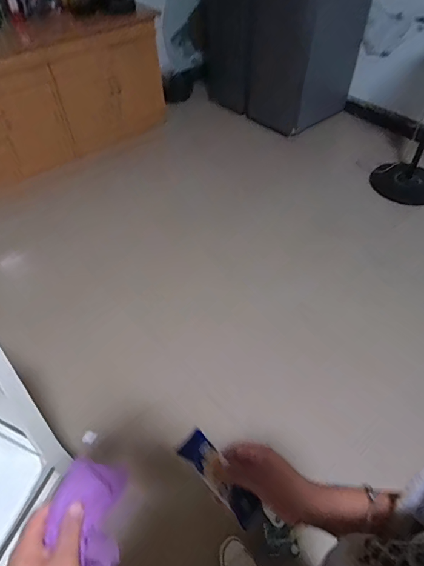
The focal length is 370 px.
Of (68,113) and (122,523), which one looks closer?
(122,523)

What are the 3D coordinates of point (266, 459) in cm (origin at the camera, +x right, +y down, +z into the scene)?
(6.6, 21.3, 45.0)

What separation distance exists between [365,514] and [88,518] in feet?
0.967

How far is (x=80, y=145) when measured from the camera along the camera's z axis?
8.210 feet

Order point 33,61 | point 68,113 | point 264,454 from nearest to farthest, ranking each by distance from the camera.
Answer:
point 264,454 < point 33,61 < point 68,113

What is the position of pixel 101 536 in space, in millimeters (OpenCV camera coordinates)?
(-130, 298, 438)

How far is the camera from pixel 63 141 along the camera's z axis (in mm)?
2436

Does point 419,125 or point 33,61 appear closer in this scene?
point 33,61

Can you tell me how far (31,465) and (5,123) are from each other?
198.1cm

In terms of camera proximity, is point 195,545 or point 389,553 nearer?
point 389,553

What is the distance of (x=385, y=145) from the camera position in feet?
7.840

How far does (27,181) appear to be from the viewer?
239.5 cm

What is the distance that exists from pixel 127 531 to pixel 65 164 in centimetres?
217.2

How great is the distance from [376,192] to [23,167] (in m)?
2.219

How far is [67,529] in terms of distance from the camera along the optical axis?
0.374 metres

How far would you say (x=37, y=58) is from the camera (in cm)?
216.7

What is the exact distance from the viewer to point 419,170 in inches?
89.02

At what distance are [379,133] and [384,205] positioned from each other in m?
0.533

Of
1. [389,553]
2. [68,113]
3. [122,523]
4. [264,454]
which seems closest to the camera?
[389,553]

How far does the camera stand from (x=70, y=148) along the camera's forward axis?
8.134 ft

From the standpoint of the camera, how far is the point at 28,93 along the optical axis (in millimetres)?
2239

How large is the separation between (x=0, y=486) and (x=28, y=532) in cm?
97.1

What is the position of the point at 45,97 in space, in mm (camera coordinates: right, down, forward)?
(-1027, -1139, 2291)
